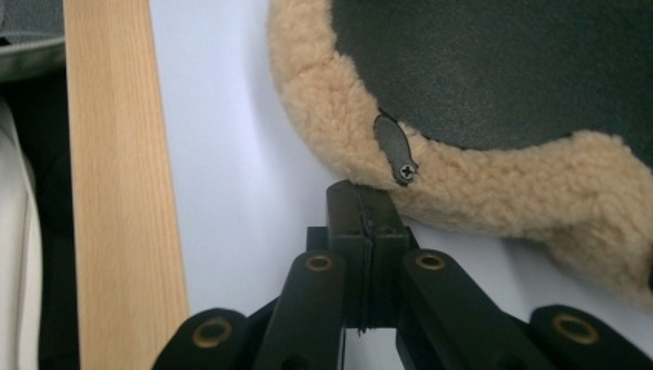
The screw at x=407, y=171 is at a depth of 9.8 centimetres.
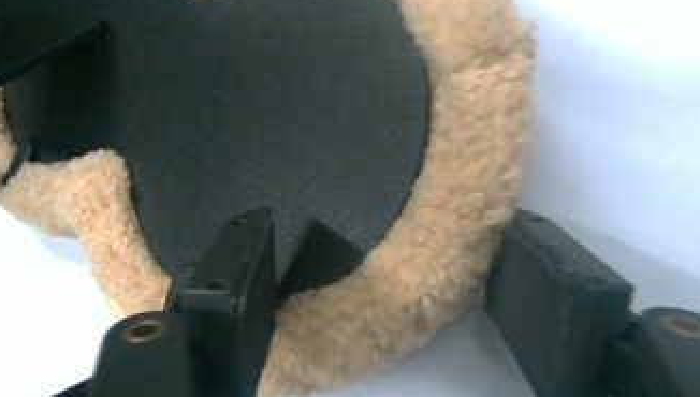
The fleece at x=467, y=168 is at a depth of 8.9 centimetres.
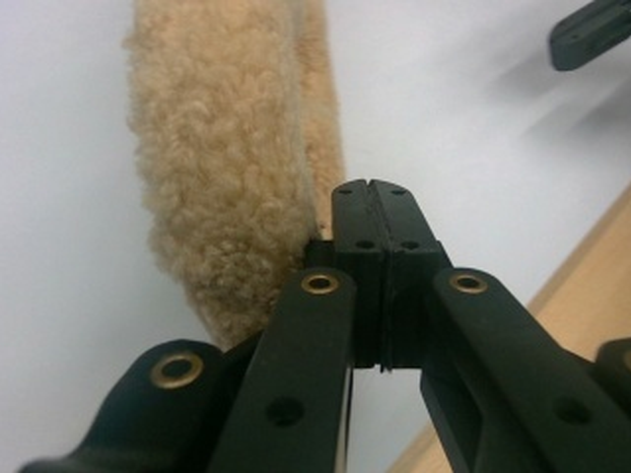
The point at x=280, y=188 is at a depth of 9.5 centimetres.
